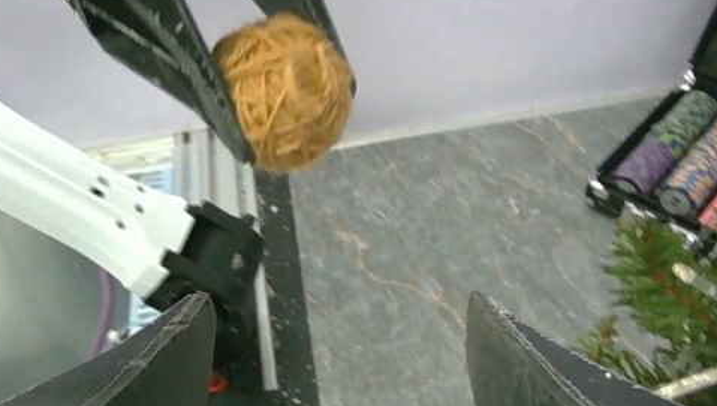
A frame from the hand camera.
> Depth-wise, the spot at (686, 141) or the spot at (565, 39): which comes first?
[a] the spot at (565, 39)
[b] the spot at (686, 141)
b
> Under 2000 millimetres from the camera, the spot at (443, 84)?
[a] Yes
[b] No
a
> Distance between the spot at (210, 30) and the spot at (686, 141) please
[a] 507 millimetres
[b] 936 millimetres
a
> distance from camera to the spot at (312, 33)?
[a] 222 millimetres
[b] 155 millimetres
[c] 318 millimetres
a
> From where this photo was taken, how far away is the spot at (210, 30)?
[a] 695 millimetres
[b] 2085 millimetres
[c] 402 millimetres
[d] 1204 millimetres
a
